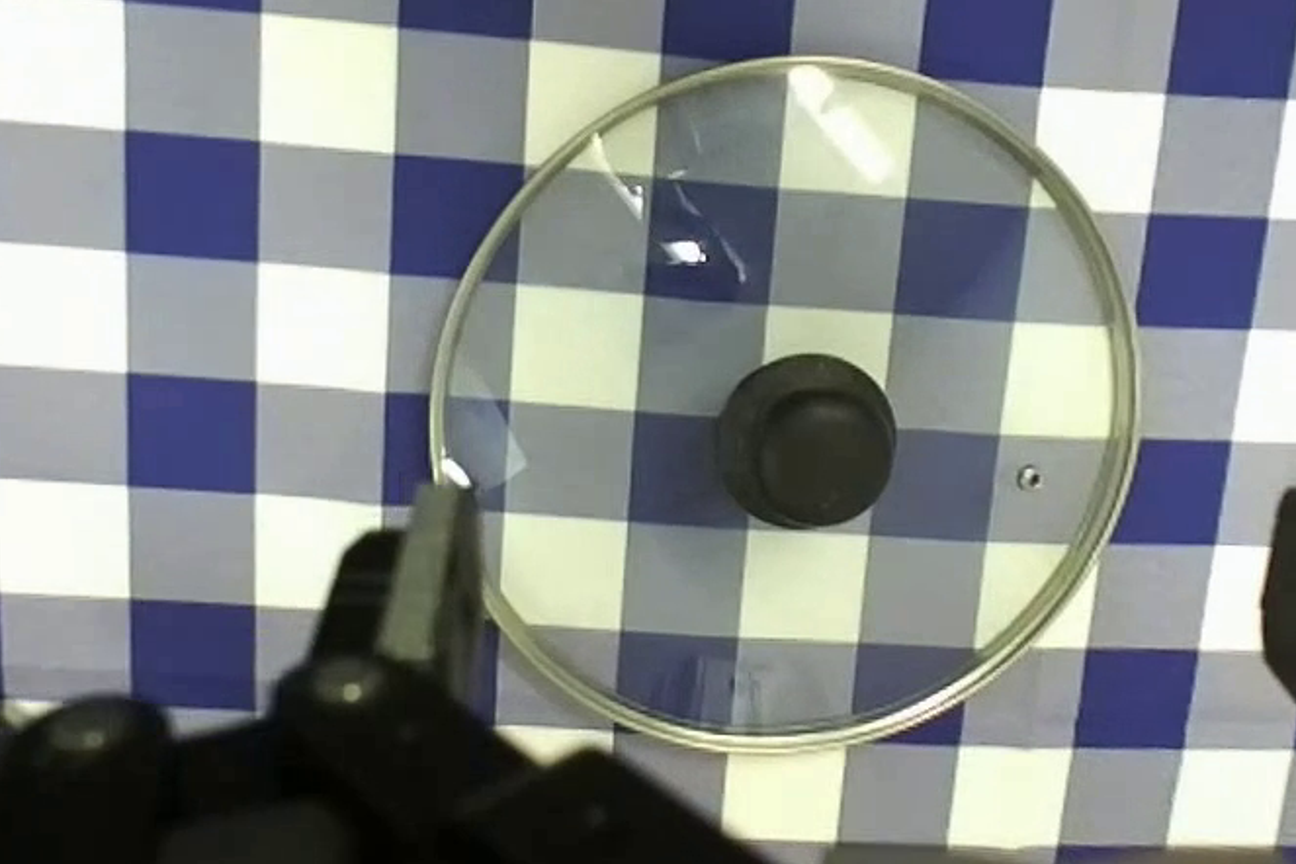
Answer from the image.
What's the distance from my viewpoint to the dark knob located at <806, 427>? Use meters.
Approximately 0.448 meters.

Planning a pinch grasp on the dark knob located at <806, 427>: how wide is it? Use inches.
Approximately 2.4 inches.

